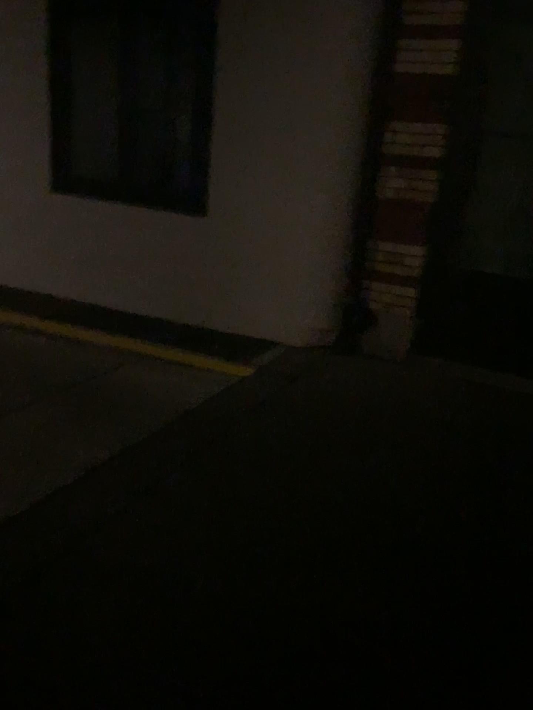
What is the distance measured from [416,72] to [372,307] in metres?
1.54

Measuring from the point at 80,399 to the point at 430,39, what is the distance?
3002mm

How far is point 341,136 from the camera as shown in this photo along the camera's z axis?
388 cm

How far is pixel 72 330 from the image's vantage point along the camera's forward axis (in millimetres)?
4461

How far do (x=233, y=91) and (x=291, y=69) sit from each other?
0.46 m

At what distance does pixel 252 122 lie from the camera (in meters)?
4.13

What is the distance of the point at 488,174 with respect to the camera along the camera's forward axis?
12.9 feet

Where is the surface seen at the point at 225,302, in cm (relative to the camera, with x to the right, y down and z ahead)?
(-31, -35, 461)

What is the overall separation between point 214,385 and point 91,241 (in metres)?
2.08

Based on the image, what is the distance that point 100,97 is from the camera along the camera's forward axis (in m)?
4.62

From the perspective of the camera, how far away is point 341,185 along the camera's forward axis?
398 cm

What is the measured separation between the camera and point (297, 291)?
431 cm

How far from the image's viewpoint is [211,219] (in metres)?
4.47

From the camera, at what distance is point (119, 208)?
4777mm

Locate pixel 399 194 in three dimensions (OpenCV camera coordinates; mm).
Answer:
(897, -1023, 3971)

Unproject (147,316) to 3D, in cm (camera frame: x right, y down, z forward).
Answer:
(-97, -25, 486)
